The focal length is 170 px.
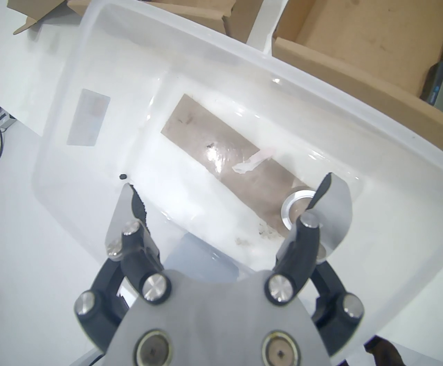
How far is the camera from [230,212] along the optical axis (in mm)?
203

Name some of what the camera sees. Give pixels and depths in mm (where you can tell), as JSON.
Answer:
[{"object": "clear bin", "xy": [346, 99]}, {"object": "brown strip", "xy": [208, 145], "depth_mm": 203}]

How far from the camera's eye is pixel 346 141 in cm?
16.5

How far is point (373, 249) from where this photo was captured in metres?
0.165

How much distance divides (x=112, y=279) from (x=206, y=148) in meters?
0.159

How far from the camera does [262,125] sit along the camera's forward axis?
7.28 inches

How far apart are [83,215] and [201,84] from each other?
195 millimetres

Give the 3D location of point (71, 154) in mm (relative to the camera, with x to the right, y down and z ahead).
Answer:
(-159, -22, 169)

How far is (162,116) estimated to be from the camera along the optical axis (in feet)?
0.708

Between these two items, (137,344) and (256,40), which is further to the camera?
(256,40)

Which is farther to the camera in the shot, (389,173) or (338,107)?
(389,173)

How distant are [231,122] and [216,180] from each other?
7.1 cm

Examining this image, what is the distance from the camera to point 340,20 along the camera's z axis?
155 millimetres

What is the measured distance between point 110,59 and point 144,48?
0.144 feet

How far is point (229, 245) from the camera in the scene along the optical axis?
0.206 metres

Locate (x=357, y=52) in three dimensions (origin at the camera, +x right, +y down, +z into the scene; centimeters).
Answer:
(13.8, -12.4, 15.4)

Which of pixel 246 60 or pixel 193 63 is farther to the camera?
pixel 193 63

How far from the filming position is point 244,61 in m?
0.099
